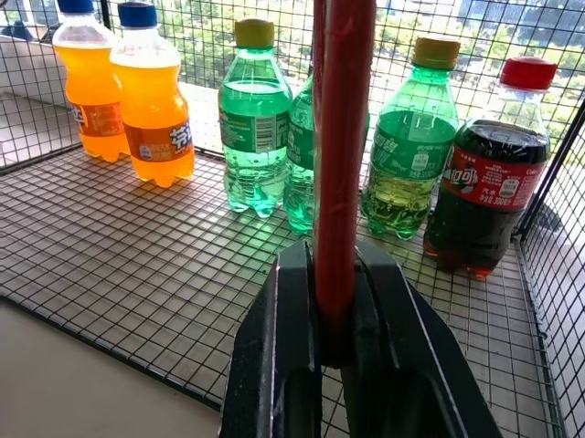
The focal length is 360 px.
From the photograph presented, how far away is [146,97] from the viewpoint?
12.54 inches

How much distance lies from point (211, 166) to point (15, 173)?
0.20 metres

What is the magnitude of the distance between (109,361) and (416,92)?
0.27m

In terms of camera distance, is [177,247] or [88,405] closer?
[88,405]

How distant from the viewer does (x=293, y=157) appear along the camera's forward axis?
28.0cm

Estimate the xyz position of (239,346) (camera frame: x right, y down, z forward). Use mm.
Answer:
(-8, 22, 61)

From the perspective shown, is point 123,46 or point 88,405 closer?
point 88,405

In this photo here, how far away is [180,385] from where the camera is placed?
0.19 meters

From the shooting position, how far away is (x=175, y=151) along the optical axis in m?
0.35

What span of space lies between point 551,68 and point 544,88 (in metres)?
0.01

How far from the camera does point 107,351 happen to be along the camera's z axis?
207 millimetres

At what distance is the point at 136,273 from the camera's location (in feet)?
0.86

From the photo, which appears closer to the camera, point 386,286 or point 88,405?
point 386,286

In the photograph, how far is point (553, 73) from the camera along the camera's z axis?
226 mm

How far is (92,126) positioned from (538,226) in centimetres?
44.1

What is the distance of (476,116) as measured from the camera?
0.25 m

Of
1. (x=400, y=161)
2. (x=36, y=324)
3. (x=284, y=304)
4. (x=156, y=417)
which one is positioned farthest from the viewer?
(x=400, y=161)

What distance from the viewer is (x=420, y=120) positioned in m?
0.26

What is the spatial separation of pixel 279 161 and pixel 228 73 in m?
0.08

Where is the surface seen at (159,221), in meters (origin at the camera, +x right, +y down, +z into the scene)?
(-0.114, 0.003, 0.318)

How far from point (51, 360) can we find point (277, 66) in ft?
0.83

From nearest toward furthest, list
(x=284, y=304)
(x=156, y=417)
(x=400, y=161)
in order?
(x=284, y=304) < (x=156, y=417) < (x=400, y=161)

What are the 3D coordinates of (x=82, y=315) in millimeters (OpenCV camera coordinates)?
(-130, 62, 226)
